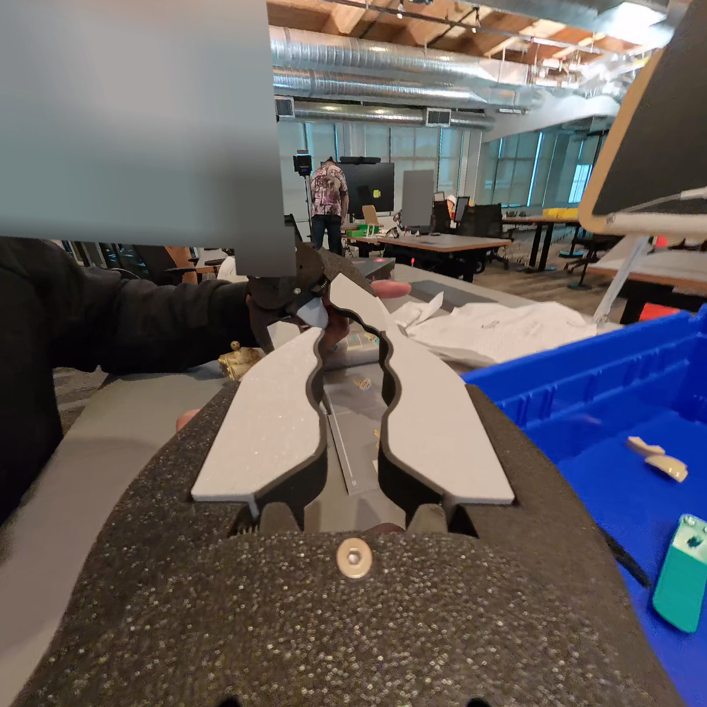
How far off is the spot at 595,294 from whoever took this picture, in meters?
3.365 m

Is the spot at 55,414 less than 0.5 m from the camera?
Yes

